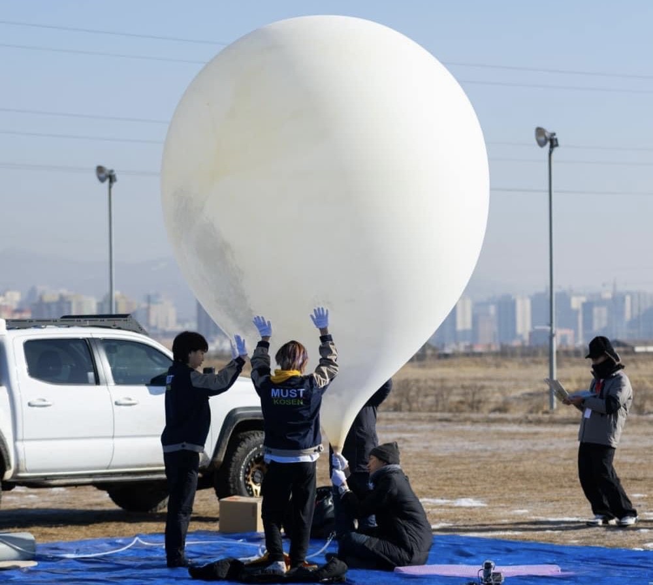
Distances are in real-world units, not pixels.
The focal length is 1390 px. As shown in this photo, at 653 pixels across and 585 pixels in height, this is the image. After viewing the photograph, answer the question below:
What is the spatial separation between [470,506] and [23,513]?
200 inches

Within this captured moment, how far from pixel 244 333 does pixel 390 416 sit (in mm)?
22958

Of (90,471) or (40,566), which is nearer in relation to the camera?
(40,566)

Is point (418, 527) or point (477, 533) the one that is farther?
point (477, 533)

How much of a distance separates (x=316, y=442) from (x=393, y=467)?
0.82 metres

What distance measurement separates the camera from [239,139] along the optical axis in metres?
9.72

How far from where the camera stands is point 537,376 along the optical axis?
69.8m

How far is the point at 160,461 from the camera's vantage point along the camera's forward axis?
14.3 m

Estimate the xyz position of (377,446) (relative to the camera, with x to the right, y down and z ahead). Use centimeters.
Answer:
(41, 123, 1101)

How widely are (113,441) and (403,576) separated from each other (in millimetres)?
4512

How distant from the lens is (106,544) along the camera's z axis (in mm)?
12492

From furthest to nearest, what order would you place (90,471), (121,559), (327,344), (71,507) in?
(71,507) → (90,471) → (121,559) → (327,344)

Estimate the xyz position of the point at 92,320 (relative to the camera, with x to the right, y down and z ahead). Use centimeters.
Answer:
(-254, 31, 1505)

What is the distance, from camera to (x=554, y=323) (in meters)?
34.7

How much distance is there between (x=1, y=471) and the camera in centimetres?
1348

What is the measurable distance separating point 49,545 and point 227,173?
4.51 meters

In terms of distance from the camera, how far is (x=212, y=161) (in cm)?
983

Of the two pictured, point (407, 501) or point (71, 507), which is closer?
point (407, 501)

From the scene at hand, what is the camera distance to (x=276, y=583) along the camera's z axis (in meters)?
10.2

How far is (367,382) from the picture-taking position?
10414 millimetres

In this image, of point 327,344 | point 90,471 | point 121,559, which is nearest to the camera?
point 327,344

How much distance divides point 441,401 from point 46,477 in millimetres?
26459

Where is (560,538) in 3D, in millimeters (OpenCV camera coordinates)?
(2196, 2306, 13000)
